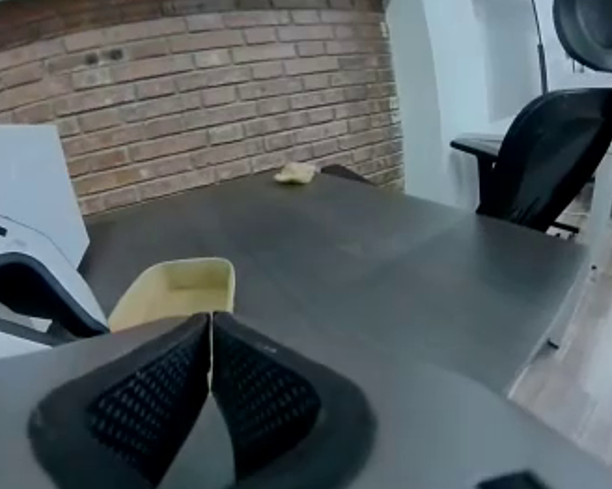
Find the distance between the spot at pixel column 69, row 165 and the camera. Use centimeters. roughly 55.5cm
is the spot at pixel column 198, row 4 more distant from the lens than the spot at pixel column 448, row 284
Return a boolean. true
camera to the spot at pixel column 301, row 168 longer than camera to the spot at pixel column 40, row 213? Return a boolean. true
